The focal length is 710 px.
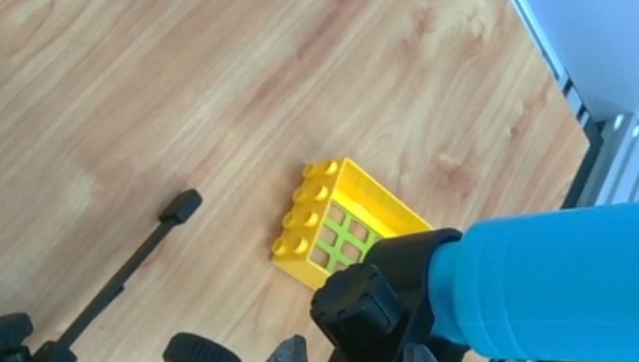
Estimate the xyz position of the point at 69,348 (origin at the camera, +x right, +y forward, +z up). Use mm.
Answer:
(-102, 290, -69)

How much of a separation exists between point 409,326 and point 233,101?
0.264 metres

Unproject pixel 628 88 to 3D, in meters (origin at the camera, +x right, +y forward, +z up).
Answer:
(0.293, 0.674, 0.087)

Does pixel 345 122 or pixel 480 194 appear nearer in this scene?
pixel 345 122

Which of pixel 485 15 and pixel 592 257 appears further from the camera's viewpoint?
pixel 485 15

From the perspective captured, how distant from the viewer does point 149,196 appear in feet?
1.150

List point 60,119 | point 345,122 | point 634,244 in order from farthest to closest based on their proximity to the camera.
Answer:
point 345,122 > point 60,119 > point 634,244

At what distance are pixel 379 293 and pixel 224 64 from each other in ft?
0.880

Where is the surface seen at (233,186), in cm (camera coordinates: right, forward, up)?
(-4.5, 38.2, -0.4)

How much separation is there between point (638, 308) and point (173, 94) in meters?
0.281

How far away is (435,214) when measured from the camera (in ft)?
1.595

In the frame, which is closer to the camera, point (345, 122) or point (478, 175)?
point (345, 122)

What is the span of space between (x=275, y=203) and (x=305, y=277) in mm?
44

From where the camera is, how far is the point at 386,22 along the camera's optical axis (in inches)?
18.68

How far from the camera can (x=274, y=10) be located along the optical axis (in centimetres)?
41.5

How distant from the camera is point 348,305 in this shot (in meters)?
0.140

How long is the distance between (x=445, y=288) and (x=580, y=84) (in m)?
0.602

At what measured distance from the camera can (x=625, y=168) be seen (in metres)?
0.664

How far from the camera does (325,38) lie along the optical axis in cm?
43.8

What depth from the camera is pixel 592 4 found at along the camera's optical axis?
2.077 feet

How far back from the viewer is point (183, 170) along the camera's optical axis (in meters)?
0.365

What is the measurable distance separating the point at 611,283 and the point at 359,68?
0.338 metres

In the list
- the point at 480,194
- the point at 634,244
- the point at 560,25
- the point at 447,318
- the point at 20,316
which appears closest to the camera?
the point at 634,244
